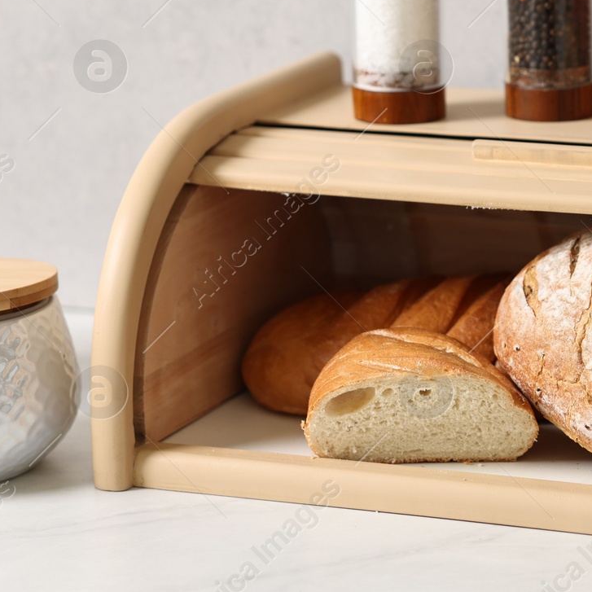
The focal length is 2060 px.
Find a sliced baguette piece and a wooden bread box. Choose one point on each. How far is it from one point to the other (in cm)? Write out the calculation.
Sliced baguette piece: pixel (417, 404), depth ≈ 97.1 cm
Wooden bread box: pixel (509, 203), depth ≈ 94.8 cm
Offset in the image plane ≈ 10.4 cm
Depth offset = 97.1 - 94.8 = 2.3 cm
Total distance = √(offset in the image plane² + depth offset²) = √(10.4² + 2.3²) = 10.7 cm
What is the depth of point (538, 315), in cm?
97.2
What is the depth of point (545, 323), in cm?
96.7
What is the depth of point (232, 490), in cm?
98.0
